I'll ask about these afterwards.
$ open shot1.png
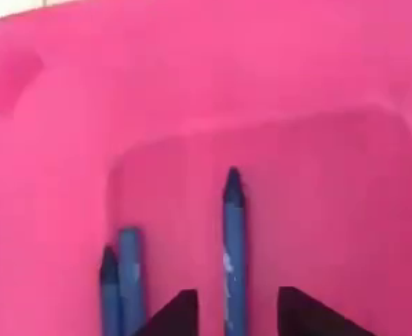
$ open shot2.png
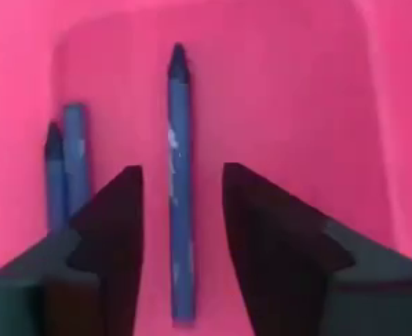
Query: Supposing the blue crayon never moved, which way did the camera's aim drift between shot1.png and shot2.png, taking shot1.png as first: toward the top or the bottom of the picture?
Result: the bottom
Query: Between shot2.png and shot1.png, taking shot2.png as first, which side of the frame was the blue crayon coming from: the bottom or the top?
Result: the top
